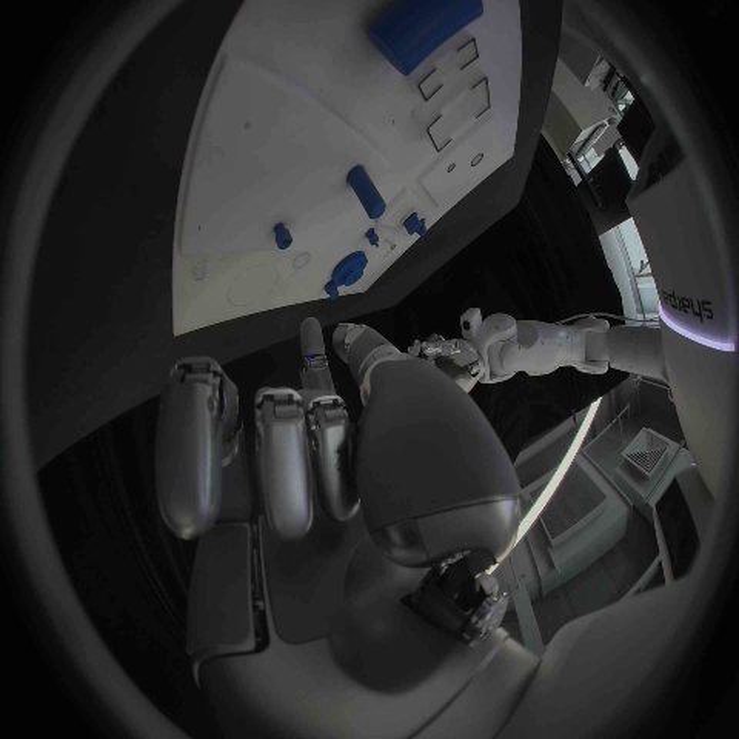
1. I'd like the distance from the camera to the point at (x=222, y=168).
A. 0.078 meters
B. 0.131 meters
A. 0.078 meters
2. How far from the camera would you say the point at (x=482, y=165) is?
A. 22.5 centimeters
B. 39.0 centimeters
A. 22.5 centimeters
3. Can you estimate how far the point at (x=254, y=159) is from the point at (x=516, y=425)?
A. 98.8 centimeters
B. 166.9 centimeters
B. 166.9 centimeters
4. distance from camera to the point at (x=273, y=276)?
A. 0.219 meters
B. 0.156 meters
A. 0.219 meters
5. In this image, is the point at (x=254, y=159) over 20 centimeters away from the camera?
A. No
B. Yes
A. No
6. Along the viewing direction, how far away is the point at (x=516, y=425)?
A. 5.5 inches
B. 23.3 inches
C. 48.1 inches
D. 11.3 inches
C. 48.1 inches
